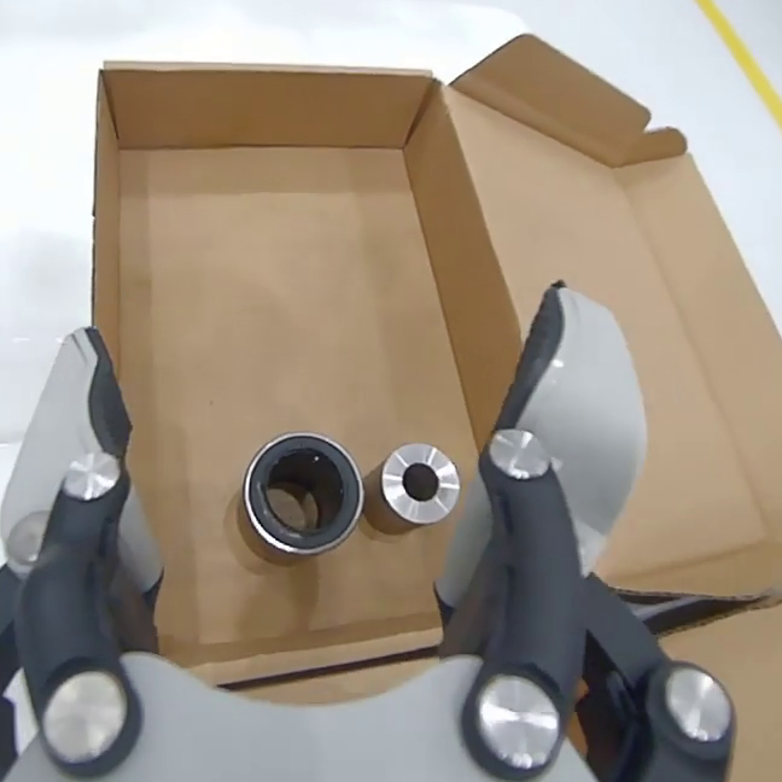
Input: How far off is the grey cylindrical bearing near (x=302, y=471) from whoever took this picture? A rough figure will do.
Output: Maybe 0.28 m.
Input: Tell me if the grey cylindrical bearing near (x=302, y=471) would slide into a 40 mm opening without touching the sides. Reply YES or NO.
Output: NO
